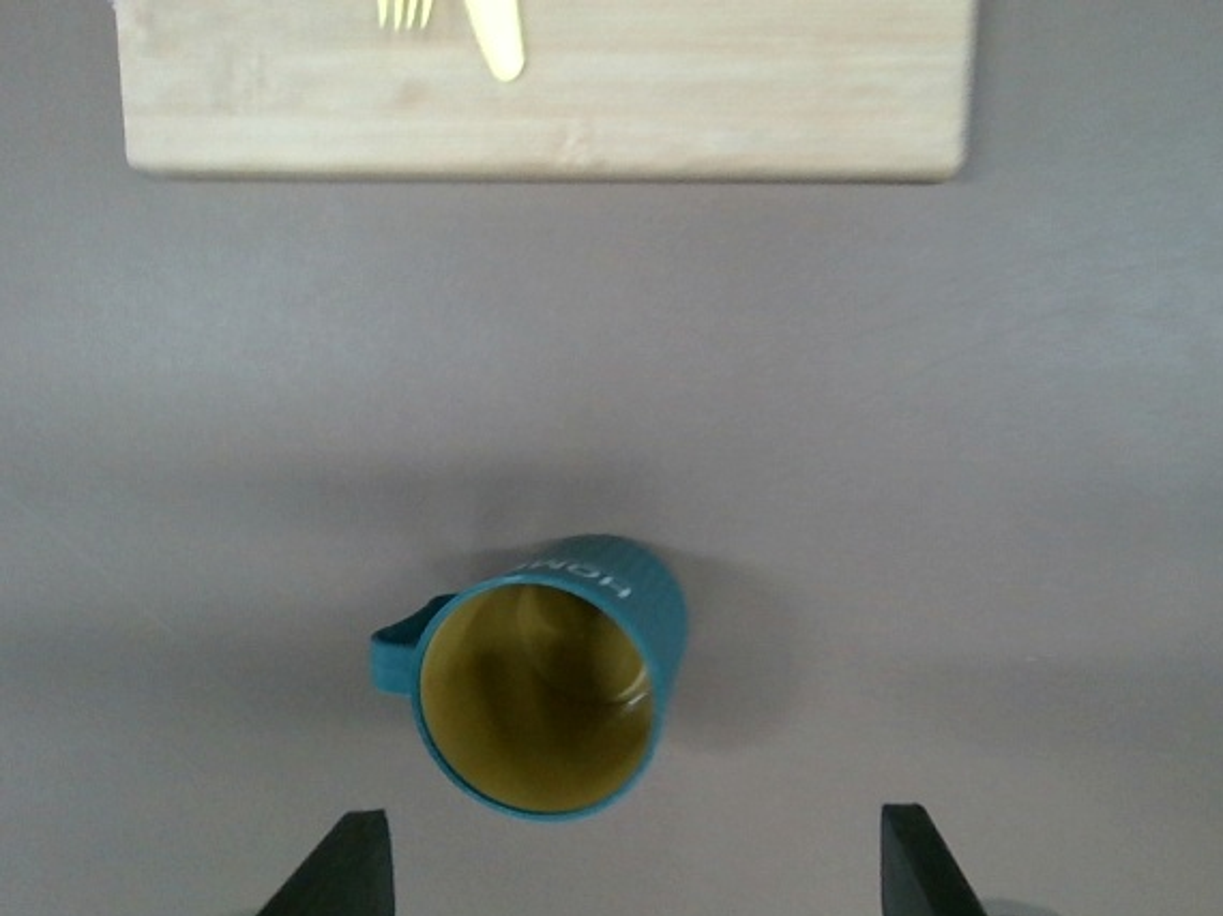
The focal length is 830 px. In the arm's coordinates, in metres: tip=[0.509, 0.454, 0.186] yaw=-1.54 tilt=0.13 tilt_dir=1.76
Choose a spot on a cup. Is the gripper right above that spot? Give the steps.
Cup: at (537, 674)
Spot straight below the gripper: (718, 600)
Offset right in the image ~ -0.078 m
Offset up in the image ~ -0.034 m
Image right, in the arm's axes = (cos(yaw), sin(yaw)) = (cos(-1.54), sin(-1.54)) = (0.031, -1.000)
Image up, in the arm's axes = (-sin(yaw), cos(yaw)) = (1.000, 0.031)
Move = offset right * image right + offset up * image up = -0.078 * (0.031, -1.000) + (-0.034) * (1.000, 0.031) = (-0.036, 0.077) m
New position = tip + move = (0.509, 0.454) + (-0.036, 0.077) = (0.473, 0.531) m
Distance to move = sqrt((-0.036)**2 + 0.077**2) = 0.085 m
Lined up (within 0.02 m)? 0.085 >= 0.02, so no
